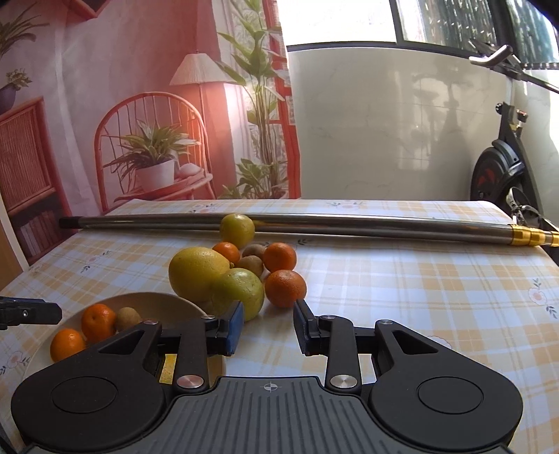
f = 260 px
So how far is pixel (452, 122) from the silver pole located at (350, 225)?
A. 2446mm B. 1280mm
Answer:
B. 1280mm
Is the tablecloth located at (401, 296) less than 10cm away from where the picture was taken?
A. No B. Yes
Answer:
A. No
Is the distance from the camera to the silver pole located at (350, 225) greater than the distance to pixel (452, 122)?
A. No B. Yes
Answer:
A. No
